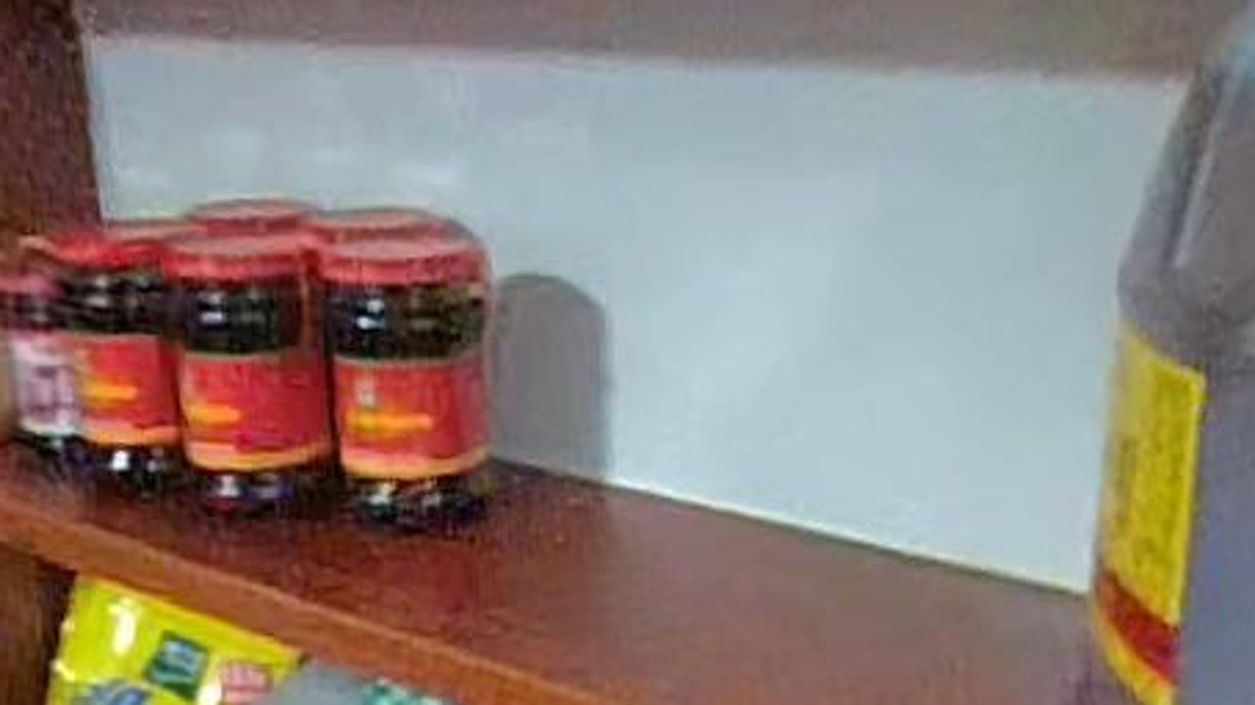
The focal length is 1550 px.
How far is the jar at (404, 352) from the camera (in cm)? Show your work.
Edges: (399, 225), (420, 526)
True size: about 12.0 cm
Size in the image = sqrt((420 - 399)^2 + (526 - 225)^2) = 302 px
Distance from the camera = focal length * true size / size in the image = 1550 * 12.0 / 302 = 61.6 cm
